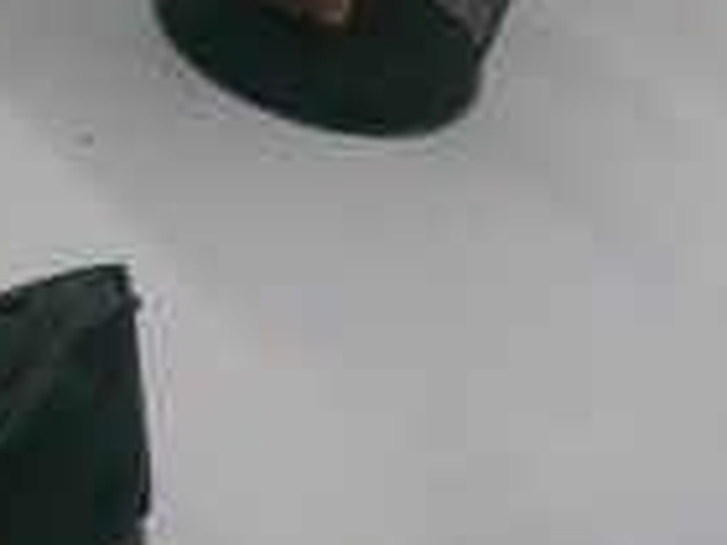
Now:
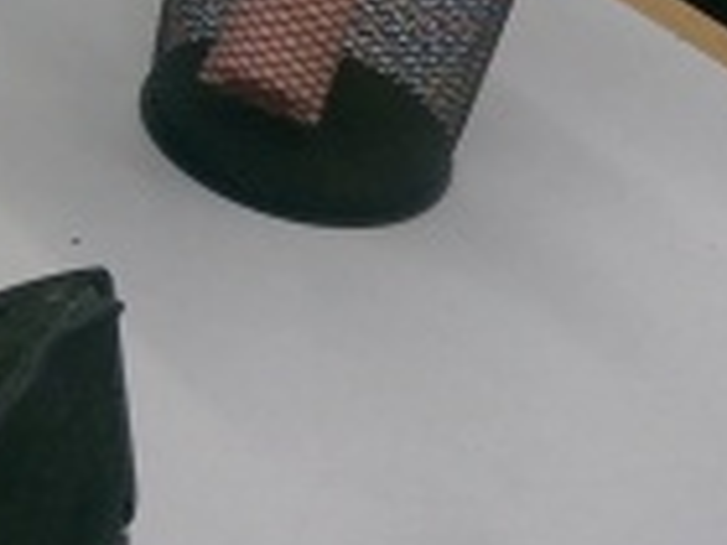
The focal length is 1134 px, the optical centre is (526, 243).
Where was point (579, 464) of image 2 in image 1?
[612, 391]
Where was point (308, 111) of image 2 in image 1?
[335, 9]
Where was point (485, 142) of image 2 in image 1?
[514, 54]
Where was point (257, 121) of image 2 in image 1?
[279, 19]
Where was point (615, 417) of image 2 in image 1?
[649, 344]
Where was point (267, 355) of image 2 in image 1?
[288, 266]
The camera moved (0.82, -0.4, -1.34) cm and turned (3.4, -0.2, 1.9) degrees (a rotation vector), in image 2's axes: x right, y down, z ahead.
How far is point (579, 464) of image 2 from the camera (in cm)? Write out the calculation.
Same point in image 1: (612, 391)
Lens distortion: small
With the camera's turn undone = (612, 391) rotated by (-3.4, 0.2, -1.9) degrees = (623, 457)
Shift in x = 623 - 579 = 44 px
Pixels from centre = 623 - 526 = 97 px
Depth = (focal length · move right - pixels from centre · move ahead) / shift = (1134 · 0.82 - 97 · (-1.34)) / 44 = (929.88 - (-129.98)) / 44 = 1059.86 / 44 = 24.1 cm
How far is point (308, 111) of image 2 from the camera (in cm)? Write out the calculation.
Same point in image 1: (335, 9)
Lens distortion: small
With the camera's turn undone = (335, 9) rotated by (-3.4, 0.2, -1.9) degrees = (335, 85)
Shift in x = 335 - 308 = 27 px
Pixels from centre = 335 - 526 = -191 px
Depth = (focal length · move right - pixels from centre · move ahead) / shift = (1134 · 0.82 - (-191) · (-1.34)) / 27 = (929.88 - 255.94) / 27 = 673.94 / 27 = 25.0 cm
